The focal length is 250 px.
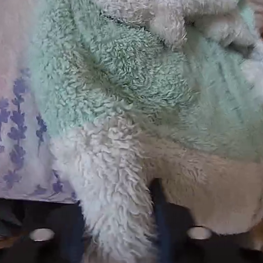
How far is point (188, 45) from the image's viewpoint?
0.777 ft

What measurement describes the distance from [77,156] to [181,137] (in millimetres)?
90

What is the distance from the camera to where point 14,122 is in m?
0.116

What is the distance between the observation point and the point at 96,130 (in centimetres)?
10.7

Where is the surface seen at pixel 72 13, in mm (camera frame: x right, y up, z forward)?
(-38, 77, 145)

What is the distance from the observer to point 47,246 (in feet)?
0.237

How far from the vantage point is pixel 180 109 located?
0.180 m

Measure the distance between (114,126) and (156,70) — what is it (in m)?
0.076

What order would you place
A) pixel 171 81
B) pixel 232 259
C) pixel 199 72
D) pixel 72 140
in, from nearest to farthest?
pixel 232 259 → pixel 72 140 → pixel 171 81 → pixel 199 72

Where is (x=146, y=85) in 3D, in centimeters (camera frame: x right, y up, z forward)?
(1.0, 3.0, 15.9)

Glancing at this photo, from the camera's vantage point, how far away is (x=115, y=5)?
163 mm

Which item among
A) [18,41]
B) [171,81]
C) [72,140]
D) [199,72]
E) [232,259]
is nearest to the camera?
[232,259]

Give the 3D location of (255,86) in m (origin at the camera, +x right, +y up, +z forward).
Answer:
(0.163, 0.058, 0.292)

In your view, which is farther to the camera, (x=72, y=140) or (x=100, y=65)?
(x=100, y=65)

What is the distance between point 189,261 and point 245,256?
2.1 cm

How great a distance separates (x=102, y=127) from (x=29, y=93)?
0.050 meters

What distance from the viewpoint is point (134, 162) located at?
0.105 m

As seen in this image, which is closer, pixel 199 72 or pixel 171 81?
pixel 171 81

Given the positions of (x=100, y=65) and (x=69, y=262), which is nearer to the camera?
(x=69, y=262)

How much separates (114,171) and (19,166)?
0.049 m

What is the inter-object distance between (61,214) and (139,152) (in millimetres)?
43

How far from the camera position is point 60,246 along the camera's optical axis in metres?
0.076

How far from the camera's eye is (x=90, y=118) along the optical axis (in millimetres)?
108
